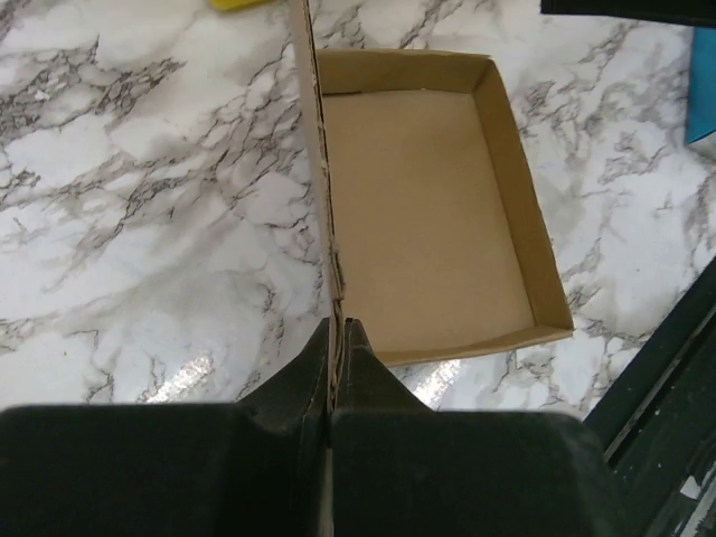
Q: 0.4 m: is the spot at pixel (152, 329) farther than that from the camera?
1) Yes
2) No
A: 2
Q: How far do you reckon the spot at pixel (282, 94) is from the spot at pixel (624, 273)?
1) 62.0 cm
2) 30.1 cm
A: 2
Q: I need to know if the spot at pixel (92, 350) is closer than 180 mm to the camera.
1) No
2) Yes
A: 1
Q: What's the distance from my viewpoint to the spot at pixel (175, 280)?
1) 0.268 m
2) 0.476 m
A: 1
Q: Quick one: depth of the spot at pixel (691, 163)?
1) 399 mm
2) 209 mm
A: 1
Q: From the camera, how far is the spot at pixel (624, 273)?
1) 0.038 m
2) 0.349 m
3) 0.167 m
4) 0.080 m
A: 2
